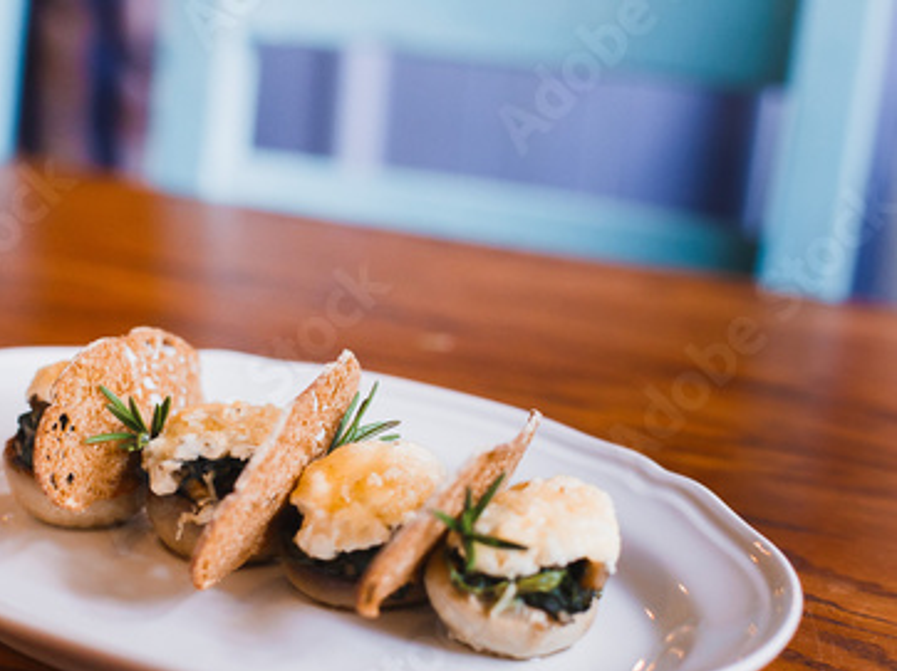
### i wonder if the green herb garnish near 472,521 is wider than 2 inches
no

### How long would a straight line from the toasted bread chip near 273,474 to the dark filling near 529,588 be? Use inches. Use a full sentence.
The 3D distance between the toasted bread chip near 273,474 and the dark filling near 529,588 comes to 3.2 inches.

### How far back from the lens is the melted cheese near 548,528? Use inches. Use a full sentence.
In camera coordinates, the melted cheese near 548,528 has a depth of 21.0 inches.

